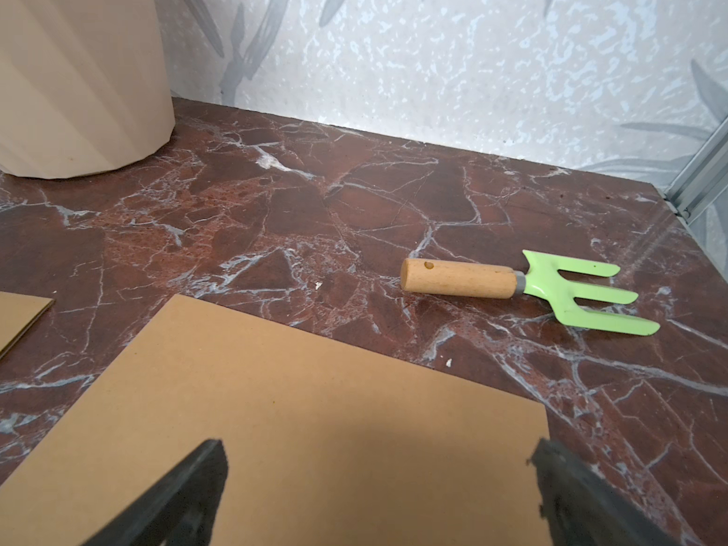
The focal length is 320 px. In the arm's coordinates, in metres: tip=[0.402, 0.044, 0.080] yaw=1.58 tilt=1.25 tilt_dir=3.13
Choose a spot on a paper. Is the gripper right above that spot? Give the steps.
Paper: pixel (376, 451)
Spot straight below the gripper: (365, 507)
Offset right in the picture ≈ 0.004 m
Offset up in the picture ≈ 0.023 m
Picture right, in the arm's axes = (cos(yaw), sin(yaw)) = (cos(1.58), sin(1.58)) = (-0.009, 1.000)
Picture up, in the arm's axes = (-sin(yaw), cos(yaw)) = (-1.000, -0.009)
Move = offset right * picture right + offset up * picture up = 0.004 * (-0.009, 1.000) + 0.023 * (-1.000, -0.009) = (-0.023, 0.004) m
Target = tip + move = (0.402, 0.044) + (-0.023, 0.004) = (0.379, 0.048) m
Length of the move = sqrt((-0.023)^2 + 0.004^2) = 0.023 m
Lined up (within 0.02 m)? 0.023 >= 0.02, so no
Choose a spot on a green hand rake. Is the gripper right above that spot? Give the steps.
Green hand rake: pixel (426, 276)
Spot straight below the gripper: (365, 507)
Offset right in the picture ≈ 0.035 m
Offset up in the picture ≈ 0.120 m
Picture right, in the arm's axes = (cos(yaw), sin(yaw)) = (cos(1.58), sin(1.58)) = (-0.009, 1.000)
Picture up, in the arm's axes = (-sin(yaw), cos(yaw)) = (-1.000, -0.009)
Move = offset right * picture right + offset up * picture up = 0.035 * (-0.009, 1.000) + 0.120 * (-1.000, -0.009) = (-0.120, 0.034) m
Target = tip + move = (0.402, 0.044) + (-0.120, 0.034) = (0.282, 0.078) m
Length of the move = sqrt((-0.120)^2 + 0.034^2) = 0.125 m
Lined up (within 0.02 m)? 0.125 >= 0.02, so no
